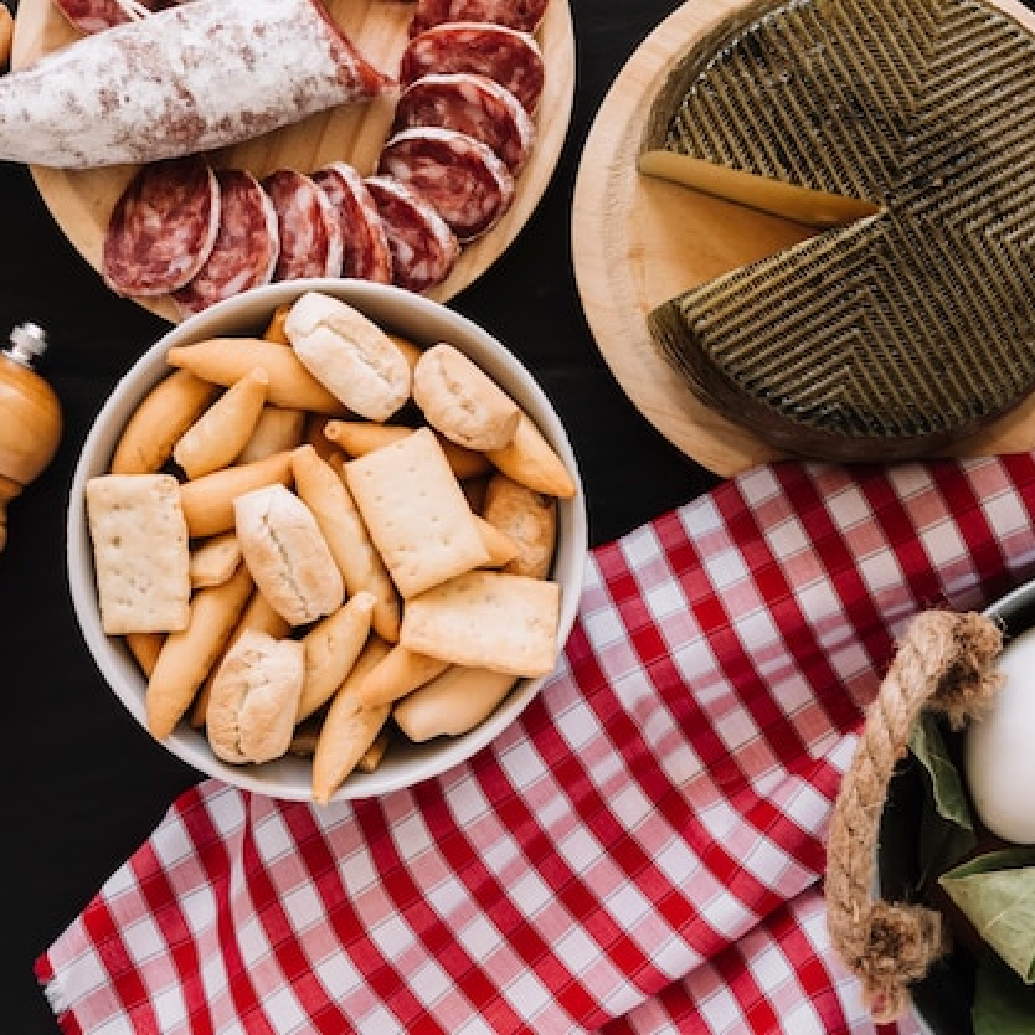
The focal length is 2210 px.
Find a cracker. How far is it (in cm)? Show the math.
Pixel: (415, 512)
Edges: (385, 448), (445, 579)
Size in the image = √((445 − 385)² + (579 − 448)²) = 144 px
Physical size ≈ 4.3 cm
Depth = focal length × physical size ÷ size in the image = 2210 × 4.3 ÷ 144 = 66.0 cm
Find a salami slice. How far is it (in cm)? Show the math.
Pixel: (234, 246)
Edges: (202, 311), (256, 179)
Size in the image = √((256 − 202)² + (311 − 179)²) = 143 px
Physical size ≈ 4.7 cm
Depth = focal length × physical size ÷ size in the image = 2210 × 4.7 ÷ 143 = 72.6 cm
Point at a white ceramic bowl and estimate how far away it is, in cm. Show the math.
Pixel: (251, 321)
Edges: (246, 788), (385, 286)
Size in the image = √((385 − 246)² + (788 − 286)²) = 521 px
Physical size ≈ 16.1 cm
Depth = focal length × physical size ÷ size in the image = 2210 × 16.1 ÷ 521 = 68.3 cm
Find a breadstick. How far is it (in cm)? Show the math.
Pixel: (346, 537)
Edges: (299, 448), (395, 641)
Size in the image = √((395 − 299)² + (641 − 448)²) = 216 px
Physical size ≈ 6.6 cm
Depth = focal length × physical size ÷ size in the image = 2210 × 6.6 ÷ 216 = 67.5 cm
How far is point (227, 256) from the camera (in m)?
0.725
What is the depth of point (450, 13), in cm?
72.4
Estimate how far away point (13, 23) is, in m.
0.745
